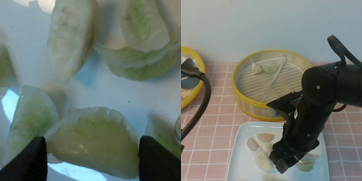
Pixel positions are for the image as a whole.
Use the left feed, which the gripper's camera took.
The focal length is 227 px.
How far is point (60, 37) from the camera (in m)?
0.148
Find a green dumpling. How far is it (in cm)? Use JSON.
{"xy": [92, 140], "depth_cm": 11.1}
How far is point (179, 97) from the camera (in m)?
0.156
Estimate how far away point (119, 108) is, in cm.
16.8
